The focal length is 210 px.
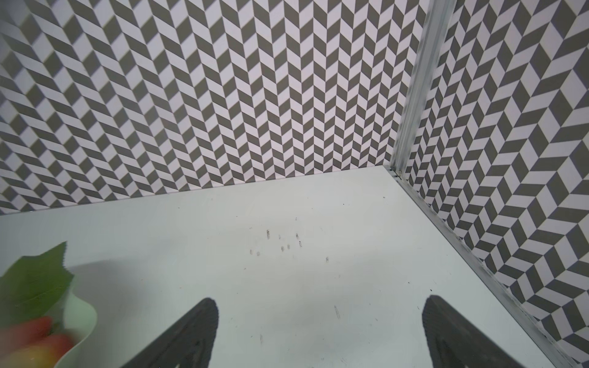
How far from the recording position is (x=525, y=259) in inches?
11.89

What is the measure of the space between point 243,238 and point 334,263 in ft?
0.52

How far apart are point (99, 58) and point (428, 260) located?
1.981 feet

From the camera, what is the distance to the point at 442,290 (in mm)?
285

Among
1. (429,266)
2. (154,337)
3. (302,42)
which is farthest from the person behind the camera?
(302,42)

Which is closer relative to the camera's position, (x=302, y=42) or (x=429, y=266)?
(x=429, y=266)

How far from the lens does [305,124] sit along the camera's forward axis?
0.46 metres

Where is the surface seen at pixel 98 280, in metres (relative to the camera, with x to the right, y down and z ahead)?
(-0.304, 0.131, 0.309)

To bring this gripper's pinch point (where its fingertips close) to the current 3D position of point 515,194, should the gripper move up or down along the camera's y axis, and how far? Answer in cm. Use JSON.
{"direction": "up", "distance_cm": 4.1}

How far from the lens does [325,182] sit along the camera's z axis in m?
0.49

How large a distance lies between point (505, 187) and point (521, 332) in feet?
0.59

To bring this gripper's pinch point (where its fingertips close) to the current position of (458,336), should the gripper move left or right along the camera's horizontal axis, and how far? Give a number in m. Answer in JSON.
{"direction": "right", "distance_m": 0.049}

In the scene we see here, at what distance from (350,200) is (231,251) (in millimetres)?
253

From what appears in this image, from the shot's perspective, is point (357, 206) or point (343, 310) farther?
point (357, 206)

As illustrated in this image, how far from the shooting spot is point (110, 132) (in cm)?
39.1

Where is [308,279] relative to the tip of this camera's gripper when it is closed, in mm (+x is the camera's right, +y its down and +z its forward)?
(7, 72, 198)

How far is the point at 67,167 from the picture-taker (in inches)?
16.06

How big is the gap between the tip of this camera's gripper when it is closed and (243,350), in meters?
0.19

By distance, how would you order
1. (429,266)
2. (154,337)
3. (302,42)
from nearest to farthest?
(154,337)
(429,266)
(302,42)

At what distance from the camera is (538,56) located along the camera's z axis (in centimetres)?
25.0

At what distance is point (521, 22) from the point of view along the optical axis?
0.852ft

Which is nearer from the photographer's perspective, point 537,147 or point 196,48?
point 537,147

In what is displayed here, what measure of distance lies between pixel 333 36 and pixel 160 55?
30.5 cm

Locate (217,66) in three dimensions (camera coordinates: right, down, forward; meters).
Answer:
(-0.149, -0.202, 0.371)

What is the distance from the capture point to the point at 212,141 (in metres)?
0.44

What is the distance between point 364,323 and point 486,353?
218 mm

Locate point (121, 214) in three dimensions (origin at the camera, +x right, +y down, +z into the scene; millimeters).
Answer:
(-367, 53, 424)
